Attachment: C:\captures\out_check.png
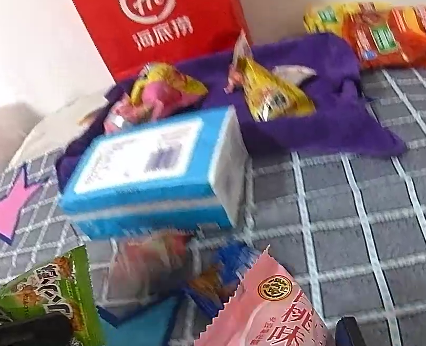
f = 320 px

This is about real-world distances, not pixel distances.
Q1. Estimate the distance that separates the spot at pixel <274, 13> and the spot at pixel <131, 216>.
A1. ~460 millimetres

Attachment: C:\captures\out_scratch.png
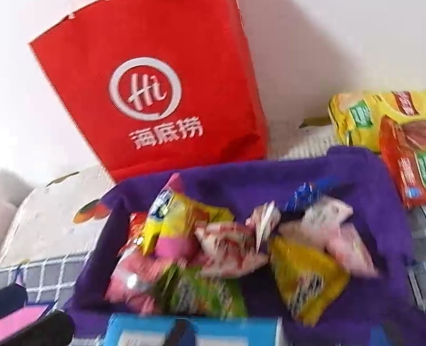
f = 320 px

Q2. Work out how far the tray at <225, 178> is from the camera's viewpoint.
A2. ~403 millimetres

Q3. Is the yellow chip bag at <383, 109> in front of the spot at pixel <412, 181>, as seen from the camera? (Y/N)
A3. N

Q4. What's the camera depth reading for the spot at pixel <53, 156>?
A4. ~580 millimetres

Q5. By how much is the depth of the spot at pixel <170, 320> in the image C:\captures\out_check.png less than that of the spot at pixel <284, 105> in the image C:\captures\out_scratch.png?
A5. 290 millimetres

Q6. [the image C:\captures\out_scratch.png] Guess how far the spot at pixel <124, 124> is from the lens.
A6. ~395 millimetres

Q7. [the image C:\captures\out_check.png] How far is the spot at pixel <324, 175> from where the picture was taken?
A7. ~259 millimetres

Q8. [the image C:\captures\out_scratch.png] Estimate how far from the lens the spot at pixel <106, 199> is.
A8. ~436 millimetres

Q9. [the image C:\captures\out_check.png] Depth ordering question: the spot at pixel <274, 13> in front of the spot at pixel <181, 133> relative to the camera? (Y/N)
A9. N

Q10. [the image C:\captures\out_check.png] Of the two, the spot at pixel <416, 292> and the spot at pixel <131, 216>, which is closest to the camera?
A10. the spot at pixel <416, 292>

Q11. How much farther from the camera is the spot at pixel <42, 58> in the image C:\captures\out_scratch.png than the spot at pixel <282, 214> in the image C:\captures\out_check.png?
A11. 88 millimetres

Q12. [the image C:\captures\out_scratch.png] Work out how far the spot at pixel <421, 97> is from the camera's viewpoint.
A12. ~383 millimetres

